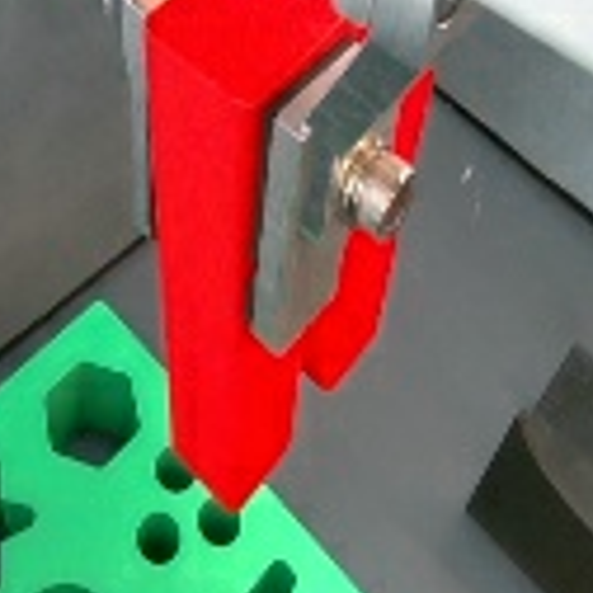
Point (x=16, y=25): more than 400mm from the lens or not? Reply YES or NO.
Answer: YES
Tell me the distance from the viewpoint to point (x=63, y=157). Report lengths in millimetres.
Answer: Approximately 538mm
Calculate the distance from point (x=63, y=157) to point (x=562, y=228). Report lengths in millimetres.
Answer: Approximately 375mm
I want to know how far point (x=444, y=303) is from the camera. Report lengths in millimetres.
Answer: Approximately 533mm
